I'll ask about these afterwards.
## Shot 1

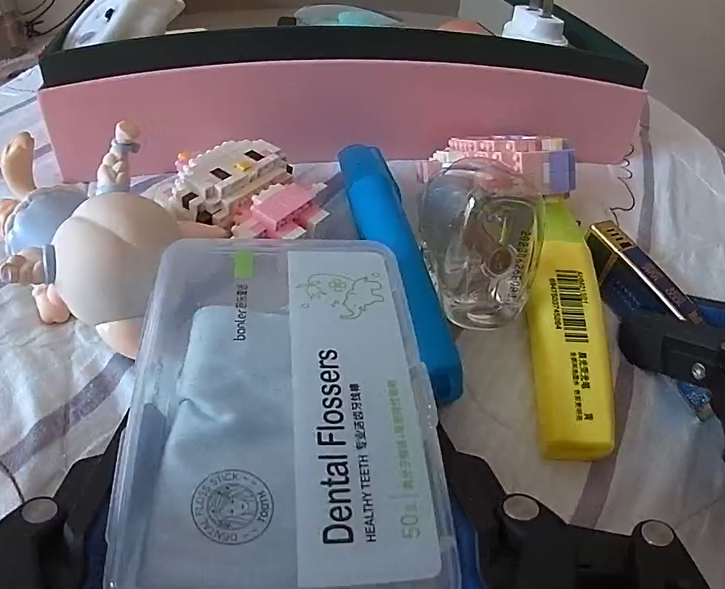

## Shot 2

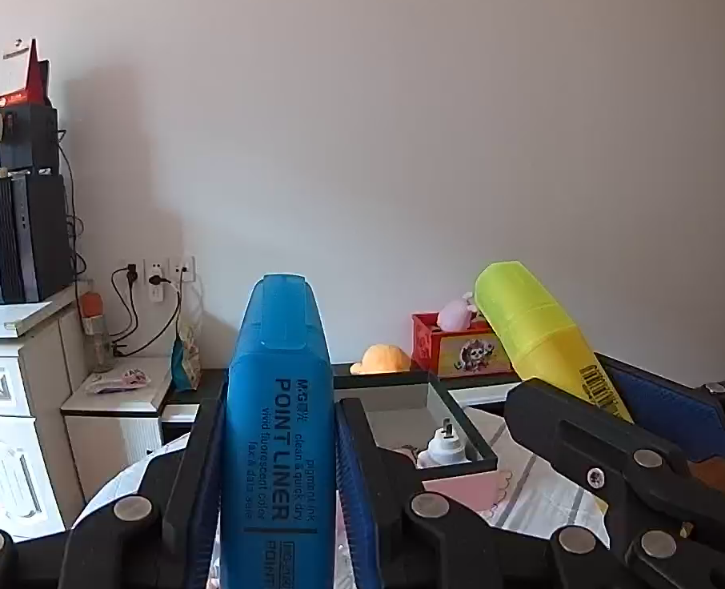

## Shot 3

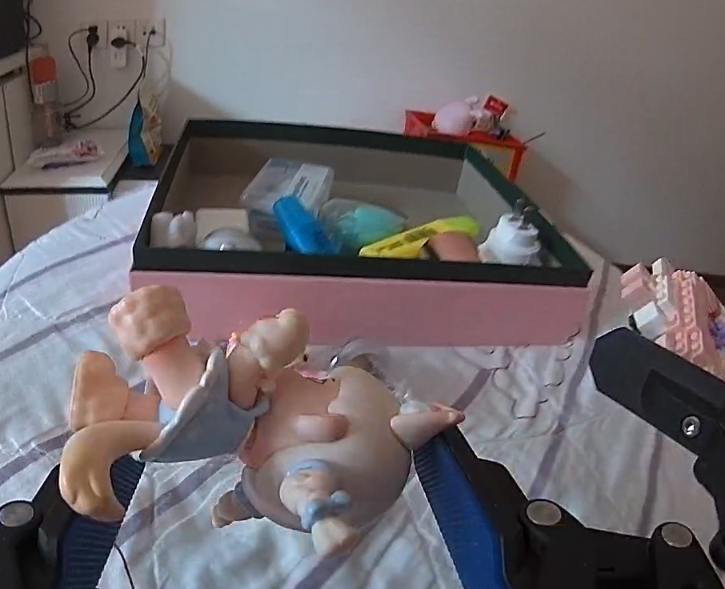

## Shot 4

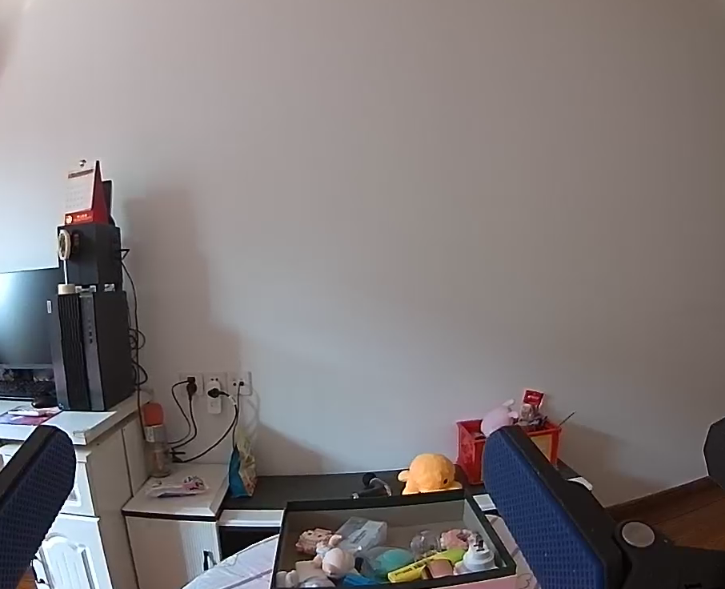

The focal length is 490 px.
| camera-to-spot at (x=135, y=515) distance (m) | 1.251 |
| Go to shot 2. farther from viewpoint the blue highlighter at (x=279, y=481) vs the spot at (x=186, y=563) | blue highlighter at (x=279, y=481) |
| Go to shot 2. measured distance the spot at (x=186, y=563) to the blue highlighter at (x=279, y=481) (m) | 0.033 |
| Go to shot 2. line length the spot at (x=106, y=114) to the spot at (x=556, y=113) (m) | 1.602 |
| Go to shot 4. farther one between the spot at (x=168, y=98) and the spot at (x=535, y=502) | spot at (x=168, y=98) |
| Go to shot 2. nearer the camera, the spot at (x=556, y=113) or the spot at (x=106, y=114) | spot at (x=106, y=114) |
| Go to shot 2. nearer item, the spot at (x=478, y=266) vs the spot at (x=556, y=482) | spot at (x=556, y=482) |
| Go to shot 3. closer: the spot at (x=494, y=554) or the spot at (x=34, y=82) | spot at (x=494, y=554) |
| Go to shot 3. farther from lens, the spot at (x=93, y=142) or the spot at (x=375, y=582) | spot at (x=93, y=142) |
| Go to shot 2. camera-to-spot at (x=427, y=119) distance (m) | 1.588 |
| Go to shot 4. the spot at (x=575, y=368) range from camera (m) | 1.769 |
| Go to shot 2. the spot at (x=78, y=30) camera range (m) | 1.303 |
